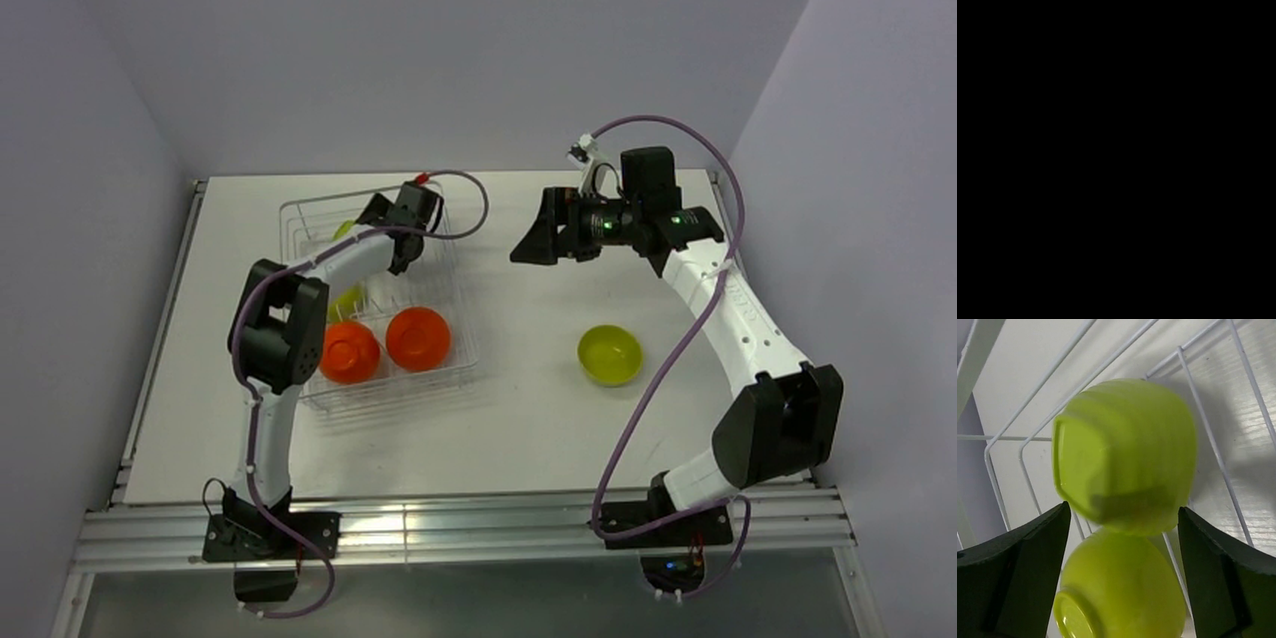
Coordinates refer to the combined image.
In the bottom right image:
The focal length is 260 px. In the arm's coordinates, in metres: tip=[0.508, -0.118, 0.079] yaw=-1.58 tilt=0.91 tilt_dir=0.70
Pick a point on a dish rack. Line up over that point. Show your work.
Dish rack: at (961, 385)
Going straight down, the gripper lands at: (1123, 511)
Error right in the picture ≈ -0.055 m
Error up in the picture ≈ 0.067 m
Picture right, in the arm's axes = (cos(yaw), sin(yaw)) = (cos(-1.58), sin(-1.58)) = (-0.009, -1.000)
Picture up, in the arm's axes = (-sin(yaw), cos(yaw)) = (1.000, -0.009)
Move = error right × picture right + error up × picture up = -0.055 × (-0.009, -1.000) + 0.067 × (1.000, -0.009) = (0.067, 0.054) m
New position = tip + move = (0.508, -0.118) + (0.067, 0.054) = (0.575, -0.064) m
Length of the move = √(0.067² + 0.054²) = 0.086 m
Lined up to begin with (within 0.02 m)? 0.086 ≥ 0.02, so no
